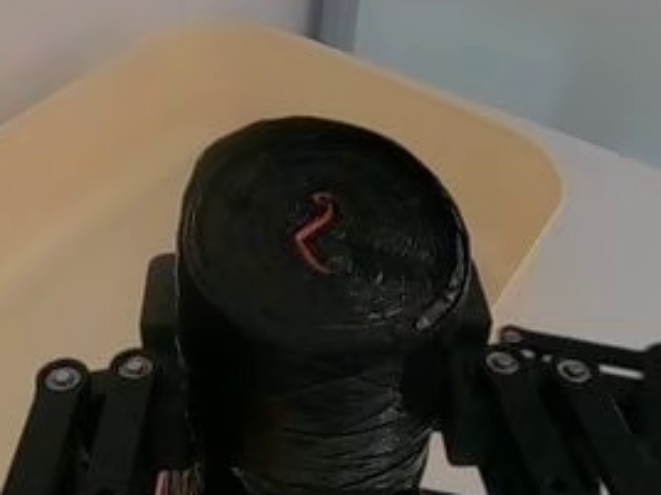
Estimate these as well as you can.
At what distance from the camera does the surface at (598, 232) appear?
66cm or so.
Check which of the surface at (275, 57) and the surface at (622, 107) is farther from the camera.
The surface at (622, 107) lies farther out.
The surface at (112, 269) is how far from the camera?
55cm from the camera.
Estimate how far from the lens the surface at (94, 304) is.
Roughly 53cm.
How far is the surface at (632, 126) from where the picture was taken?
Close to 89cm.
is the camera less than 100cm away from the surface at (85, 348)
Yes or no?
yes
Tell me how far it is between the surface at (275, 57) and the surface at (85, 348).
About 22cm.
